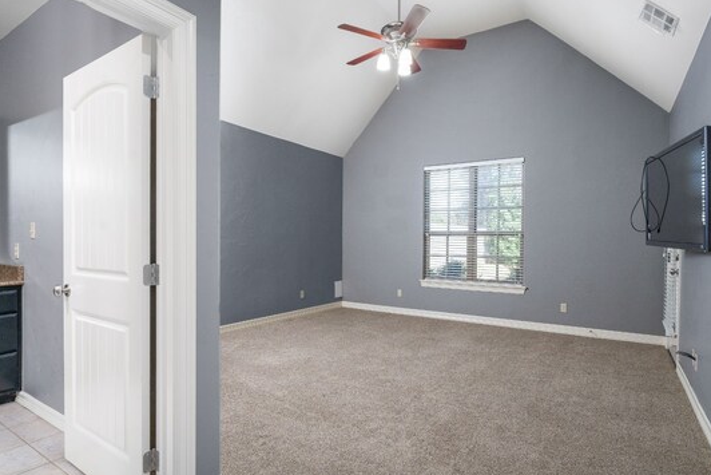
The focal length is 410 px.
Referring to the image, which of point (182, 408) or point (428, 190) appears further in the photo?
point (428, 190)

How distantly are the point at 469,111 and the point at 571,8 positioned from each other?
1.97m

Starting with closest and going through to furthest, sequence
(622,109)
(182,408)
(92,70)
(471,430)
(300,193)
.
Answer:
(182,408) → (92,70) → (471,430) → (622,109) → (300,193)

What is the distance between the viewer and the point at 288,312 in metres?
6.00

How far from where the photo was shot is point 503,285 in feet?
18.1

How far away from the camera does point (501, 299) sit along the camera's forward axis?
18.2ft

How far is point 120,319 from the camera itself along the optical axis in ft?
6.00

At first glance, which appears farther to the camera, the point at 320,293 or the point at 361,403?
the point at 320,293

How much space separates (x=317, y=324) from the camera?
5.57 m

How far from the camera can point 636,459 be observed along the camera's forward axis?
2.21m

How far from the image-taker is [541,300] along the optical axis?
5.28m

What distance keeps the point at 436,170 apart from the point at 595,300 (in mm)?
2713

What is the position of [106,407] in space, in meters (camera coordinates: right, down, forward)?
(-1.16, 0.79, 1.95)

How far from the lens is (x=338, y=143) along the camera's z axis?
6.68 m

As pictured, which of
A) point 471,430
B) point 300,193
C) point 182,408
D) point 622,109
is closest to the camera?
point 182,408

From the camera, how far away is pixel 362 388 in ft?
10.7

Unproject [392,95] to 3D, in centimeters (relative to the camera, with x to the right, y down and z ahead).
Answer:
(59, -224, 646)

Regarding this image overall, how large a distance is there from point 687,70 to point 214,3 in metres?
3.56

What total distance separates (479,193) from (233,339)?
3.78 meters

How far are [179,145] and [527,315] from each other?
494cm

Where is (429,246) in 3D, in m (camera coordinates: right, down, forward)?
(1.13, 0.14, 6.25)

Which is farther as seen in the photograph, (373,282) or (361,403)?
(373,282)

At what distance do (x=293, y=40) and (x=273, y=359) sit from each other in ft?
11.5
